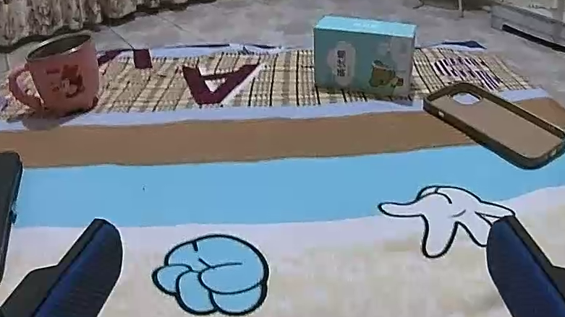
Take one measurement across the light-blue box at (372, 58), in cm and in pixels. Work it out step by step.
True size ≈ 11.1 cm
Endpoints: (312, 53), (413, 63)
Size in pixels = sqrt((413 - 312)^2 + (63 - 53)^2) = 101 px
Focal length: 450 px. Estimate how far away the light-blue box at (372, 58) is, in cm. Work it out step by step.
Depth = focal length * true size / size in pixels = 450 * 11.1 / 101 = 49.5 cm
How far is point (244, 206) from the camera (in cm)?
31.8
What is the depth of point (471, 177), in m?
0.347
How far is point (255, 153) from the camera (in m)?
0.382
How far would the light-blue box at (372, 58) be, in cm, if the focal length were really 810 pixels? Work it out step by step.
Depth = focal length * true size / size in pixels = 810 * 11.1 / 101 = 89.0 cm
